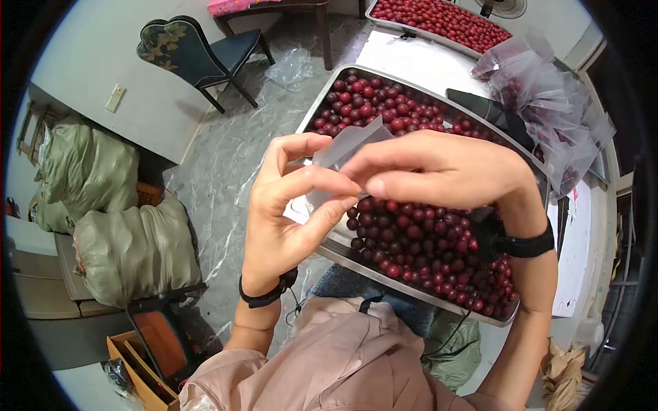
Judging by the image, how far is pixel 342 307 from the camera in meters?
0.47

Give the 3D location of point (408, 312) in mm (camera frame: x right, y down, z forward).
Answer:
(215, 292, 478)

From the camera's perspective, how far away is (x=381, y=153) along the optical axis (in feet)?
0.50

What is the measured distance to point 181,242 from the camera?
3.739ft

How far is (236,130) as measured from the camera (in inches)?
56.68

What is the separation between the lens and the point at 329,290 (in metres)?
0.53

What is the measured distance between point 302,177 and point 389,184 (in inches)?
2.42

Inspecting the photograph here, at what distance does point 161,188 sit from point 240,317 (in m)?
1.75

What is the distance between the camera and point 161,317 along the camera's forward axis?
0.76 meters

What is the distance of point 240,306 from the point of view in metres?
0.27

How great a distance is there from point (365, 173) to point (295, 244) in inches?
3.12

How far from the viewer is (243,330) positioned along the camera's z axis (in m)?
0.27

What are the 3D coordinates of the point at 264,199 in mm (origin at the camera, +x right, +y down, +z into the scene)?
(-46, -2, 149)

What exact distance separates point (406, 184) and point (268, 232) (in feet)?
0.35

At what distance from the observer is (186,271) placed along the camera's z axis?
1.15 m

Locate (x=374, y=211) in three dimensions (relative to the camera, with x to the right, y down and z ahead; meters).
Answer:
(0.078, 0.014, 0.350)

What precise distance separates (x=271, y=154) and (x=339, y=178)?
0.06 metres
